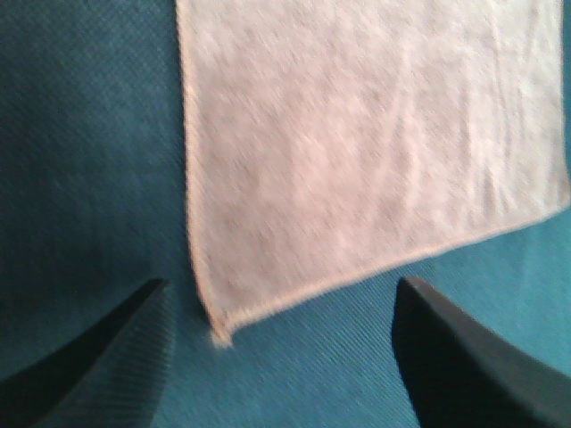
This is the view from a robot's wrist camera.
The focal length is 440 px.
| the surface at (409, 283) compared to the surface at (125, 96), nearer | the surface at (409, 283) |
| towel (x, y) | (357, 152) |
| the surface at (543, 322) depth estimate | 34 centimeters |
